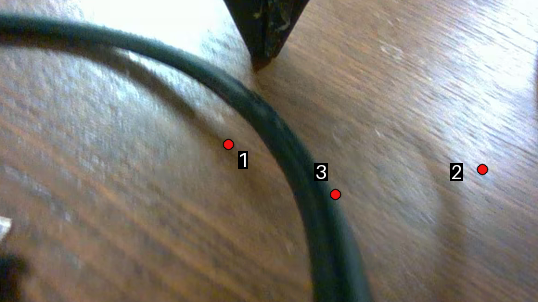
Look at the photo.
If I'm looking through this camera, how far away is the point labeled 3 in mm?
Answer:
78 mm
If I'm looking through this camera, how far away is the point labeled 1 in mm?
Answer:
81 mm
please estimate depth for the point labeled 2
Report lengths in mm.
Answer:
88 mm
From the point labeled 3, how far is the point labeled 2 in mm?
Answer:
46 mm
